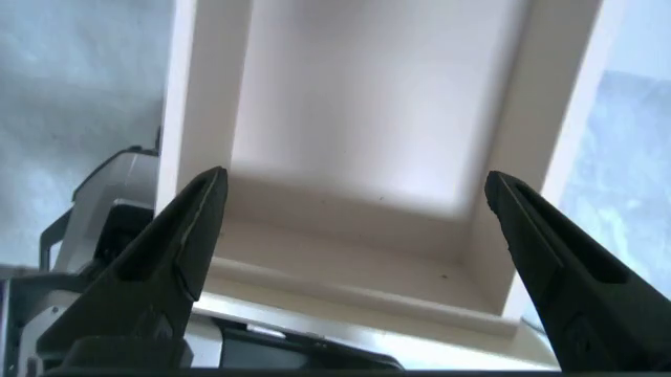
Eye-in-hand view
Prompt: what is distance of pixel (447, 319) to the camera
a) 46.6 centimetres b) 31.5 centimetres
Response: b

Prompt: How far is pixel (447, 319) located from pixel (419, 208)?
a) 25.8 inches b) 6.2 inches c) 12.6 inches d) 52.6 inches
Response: b

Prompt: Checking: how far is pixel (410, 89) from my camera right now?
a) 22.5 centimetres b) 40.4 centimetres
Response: b

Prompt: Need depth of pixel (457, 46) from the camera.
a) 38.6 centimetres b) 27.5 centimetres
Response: a

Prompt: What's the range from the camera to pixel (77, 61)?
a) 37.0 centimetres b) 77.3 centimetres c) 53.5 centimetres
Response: b

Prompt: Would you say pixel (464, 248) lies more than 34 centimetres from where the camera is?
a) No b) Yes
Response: b

